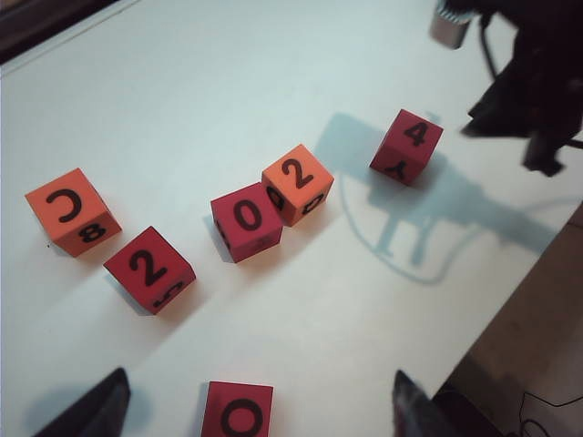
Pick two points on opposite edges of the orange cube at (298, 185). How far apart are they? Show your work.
Actual size ≈ 6.0 cm
Opposite edges: (279, 160), (315, 207)
Apparent size = √((315 - 279)² + (207 - 160)²) = 59 px
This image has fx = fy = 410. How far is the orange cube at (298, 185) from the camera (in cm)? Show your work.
Distance from the camera = focal length × actual size / apparent size = 410 × 6.0 / 59 = 41.7 cm
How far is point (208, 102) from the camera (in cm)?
47.3
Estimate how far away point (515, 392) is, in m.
1.168
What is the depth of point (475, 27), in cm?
56.8
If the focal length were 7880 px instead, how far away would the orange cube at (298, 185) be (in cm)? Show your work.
Distance from the camera = focal length × actual size / apparent size = 7880 × 6.0 / 59 = 801.4 cm
